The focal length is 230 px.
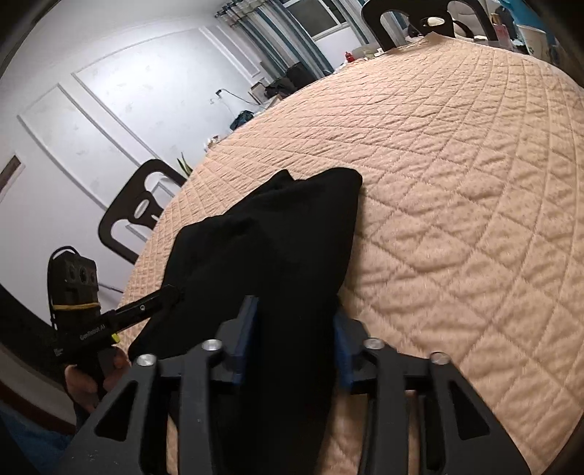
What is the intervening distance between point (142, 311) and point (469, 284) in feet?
0.773

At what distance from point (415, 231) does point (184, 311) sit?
18.2 cm

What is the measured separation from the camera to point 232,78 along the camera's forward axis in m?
2.443

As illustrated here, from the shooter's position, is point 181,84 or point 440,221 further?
point 181,84

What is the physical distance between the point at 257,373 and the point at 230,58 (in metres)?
3.881

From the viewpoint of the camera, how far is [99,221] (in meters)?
1.084

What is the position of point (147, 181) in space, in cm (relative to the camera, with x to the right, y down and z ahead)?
(-109.7, -49.1, 143.8)

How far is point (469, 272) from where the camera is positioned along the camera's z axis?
84mm

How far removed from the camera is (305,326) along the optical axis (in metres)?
0.106

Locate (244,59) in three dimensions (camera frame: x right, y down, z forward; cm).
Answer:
(-75.6, -313.4, 276.2)

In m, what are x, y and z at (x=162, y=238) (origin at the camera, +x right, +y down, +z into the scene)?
(-0.279, -0.014, 0.440)

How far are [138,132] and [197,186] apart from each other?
1549 millimetres

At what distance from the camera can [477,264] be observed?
8.3cm

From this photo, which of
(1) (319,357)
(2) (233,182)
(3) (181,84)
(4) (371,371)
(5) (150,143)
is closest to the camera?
(4) (371,371)

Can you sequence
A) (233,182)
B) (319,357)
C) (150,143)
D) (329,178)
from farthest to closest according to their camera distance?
(150,143), (233,182), (329,178), (319,357)

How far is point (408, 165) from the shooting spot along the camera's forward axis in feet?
0.480

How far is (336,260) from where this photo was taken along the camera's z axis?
122 mm

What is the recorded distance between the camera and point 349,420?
8.0 centimetres

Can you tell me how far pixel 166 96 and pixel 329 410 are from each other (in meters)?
2.483

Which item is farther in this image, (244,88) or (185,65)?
(244,88)

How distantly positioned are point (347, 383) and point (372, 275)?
0.229 feet

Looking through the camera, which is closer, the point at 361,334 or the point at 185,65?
the point at 361,334

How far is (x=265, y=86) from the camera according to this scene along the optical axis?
3.045 m
